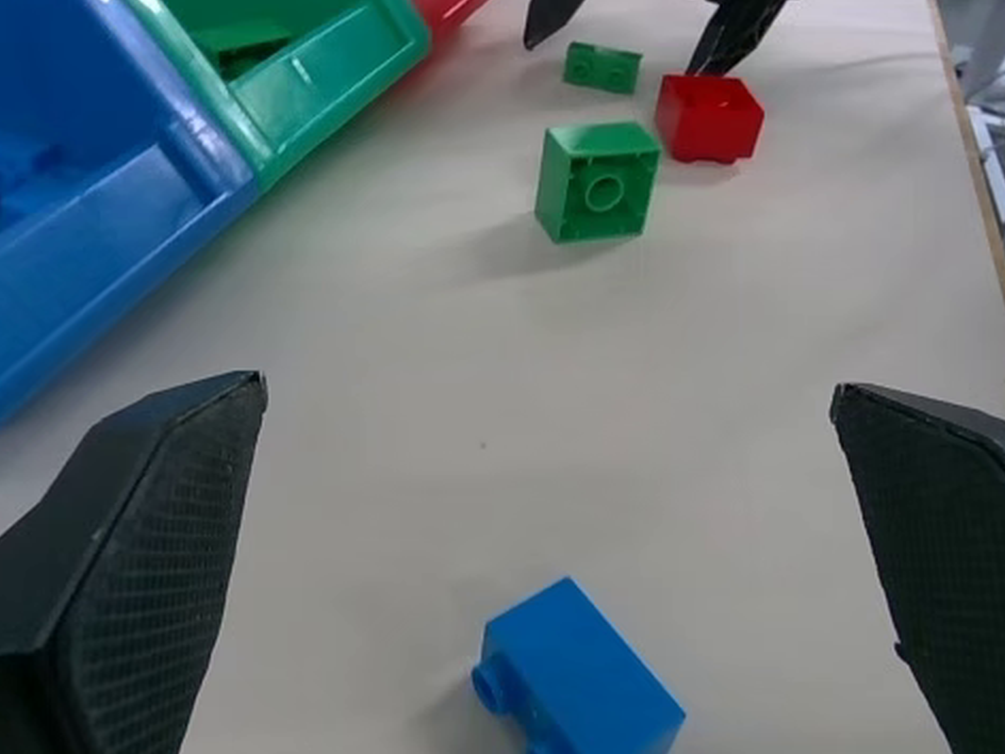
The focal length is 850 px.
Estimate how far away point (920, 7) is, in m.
0.48
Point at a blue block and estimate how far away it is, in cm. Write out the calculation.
Pixel: (578, 695)
Endpoints: (524, 733), (629, 646)
Size in pixels = √((629 − 524)² + (733 − 646)²) = 136 px
True size ≈ 2.3 cm
Distance from the camera = focal length × true size / size in pixels = 850 × 2.3 / 136 = 14.4 cm
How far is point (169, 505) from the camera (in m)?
0.07
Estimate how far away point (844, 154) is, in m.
0.33
